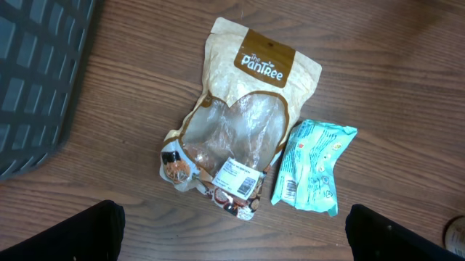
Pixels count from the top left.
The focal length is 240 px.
> As a diptych made by cutting this image in two, which panel omits the teal packet at (320, 140), right or left?
left
> Is the left half of the image free of the teal packet at (320, 140)?
yes
